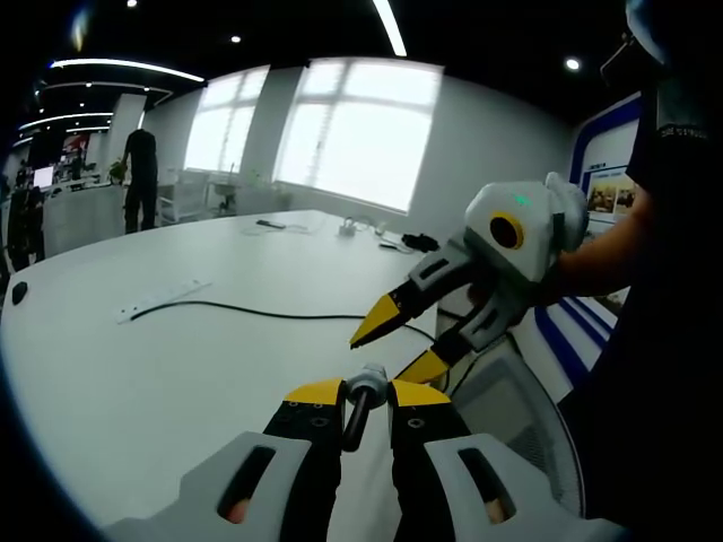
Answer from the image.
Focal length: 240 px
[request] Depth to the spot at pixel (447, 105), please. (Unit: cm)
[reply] 193 cm
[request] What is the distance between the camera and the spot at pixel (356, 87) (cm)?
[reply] 222 cm
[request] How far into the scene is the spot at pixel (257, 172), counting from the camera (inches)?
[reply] 115 in
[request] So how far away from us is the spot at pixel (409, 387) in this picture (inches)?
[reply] 4 in
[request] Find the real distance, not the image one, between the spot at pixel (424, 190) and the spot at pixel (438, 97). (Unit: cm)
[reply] 108 cm
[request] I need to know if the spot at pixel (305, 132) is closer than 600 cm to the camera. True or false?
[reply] true
